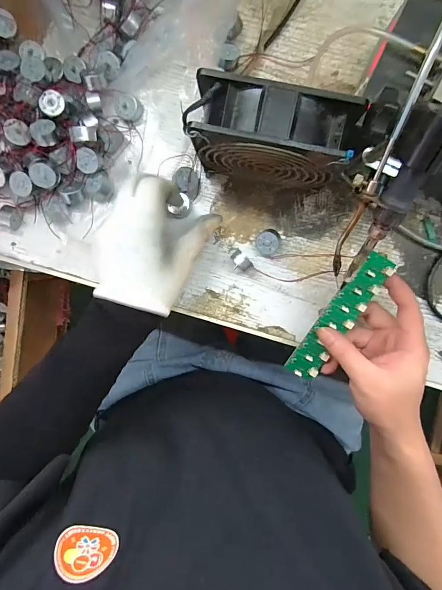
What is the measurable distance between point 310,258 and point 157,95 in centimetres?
23.0

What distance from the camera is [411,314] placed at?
29.2cm

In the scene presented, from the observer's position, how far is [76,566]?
0.204 metres

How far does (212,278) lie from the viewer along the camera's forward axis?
358 mm

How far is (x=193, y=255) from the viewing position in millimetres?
310

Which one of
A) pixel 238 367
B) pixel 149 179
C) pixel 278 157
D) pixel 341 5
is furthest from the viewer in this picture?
pixel 238 367

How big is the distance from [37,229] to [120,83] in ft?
0.560

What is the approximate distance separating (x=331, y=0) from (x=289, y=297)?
29.4cm

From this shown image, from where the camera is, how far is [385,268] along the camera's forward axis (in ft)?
0.977

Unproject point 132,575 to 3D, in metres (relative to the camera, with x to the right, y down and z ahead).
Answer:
(-0.055, 0.174, 0.205)

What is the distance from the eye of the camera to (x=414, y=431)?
12.03 inches

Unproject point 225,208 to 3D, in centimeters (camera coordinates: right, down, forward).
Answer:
(0.5, -9.2, 35.0)

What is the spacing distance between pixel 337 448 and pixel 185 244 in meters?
0.377

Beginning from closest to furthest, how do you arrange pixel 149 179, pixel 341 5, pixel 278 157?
pixel 278 157
pixel 149 179
pixel 341 5

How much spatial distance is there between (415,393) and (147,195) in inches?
11.48

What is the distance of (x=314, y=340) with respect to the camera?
32.1 centimetres

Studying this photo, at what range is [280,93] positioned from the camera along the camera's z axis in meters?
0.224

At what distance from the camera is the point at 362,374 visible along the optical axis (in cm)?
29.2

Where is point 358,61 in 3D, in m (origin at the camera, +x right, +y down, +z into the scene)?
(0.137, -0.234, 0.331)

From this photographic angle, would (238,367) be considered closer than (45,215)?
No

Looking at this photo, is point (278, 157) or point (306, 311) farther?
point (306, 311)

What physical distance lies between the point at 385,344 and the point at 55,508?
307mm

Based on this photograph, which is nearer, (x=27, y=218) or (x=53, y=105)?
(x=53, y=105)
